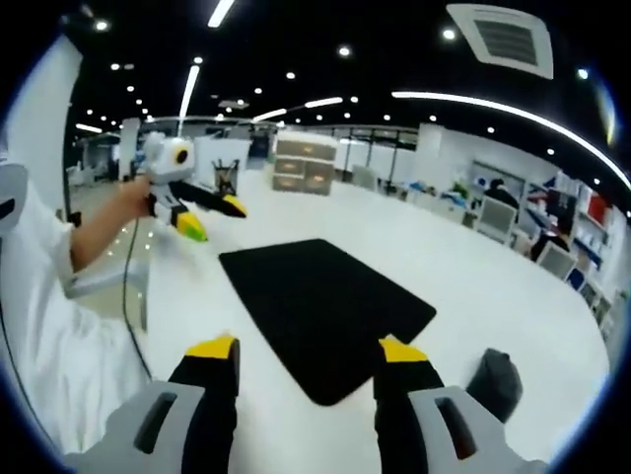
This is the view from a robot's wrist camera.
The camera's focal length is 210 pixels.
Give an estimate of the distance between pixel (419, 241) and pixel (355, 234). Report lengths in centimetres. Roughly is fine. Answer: ~18 cm
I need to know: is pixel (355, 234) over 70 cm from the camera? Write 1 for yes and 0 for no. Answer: 0
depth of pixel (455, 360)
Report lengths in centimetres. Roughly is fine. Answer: Looks like 16 cm.
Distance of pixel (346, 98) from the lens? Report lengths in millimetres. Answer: It's about 4152 mm away.
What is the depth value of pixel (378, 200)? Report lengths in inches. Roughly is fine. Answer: I'd say 37 in.
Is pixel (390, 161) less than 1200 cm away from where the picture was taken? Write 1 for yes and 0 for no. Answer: 1
